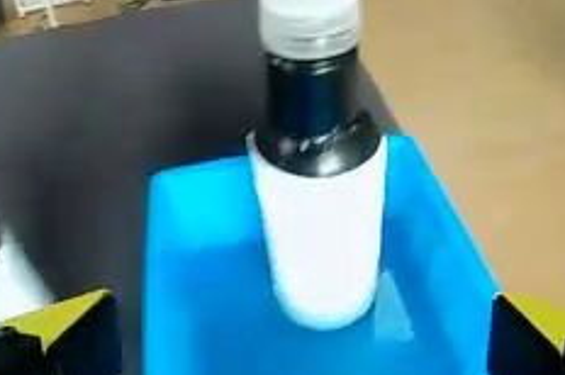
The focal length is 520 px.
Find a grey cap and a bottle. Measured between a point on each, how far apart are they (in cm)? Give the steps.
Grey cap: at (310, 15), depth ≈ 18.9 cm
Bottle: at (315, 149), depth ≈ 21.8 cm
Offset in the image plane ≈ 5.1 cm
Depth offset = 21.8 − 18.9 = 2.9 cm
Total distance = √(offset in the image plane² + depth offset²) = √(5.1² + 2.9²) = 5.9 cm
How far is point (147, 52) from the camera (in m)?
0.585
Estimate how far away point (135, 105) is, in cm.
49.8
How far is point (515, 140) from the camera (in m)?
1.635
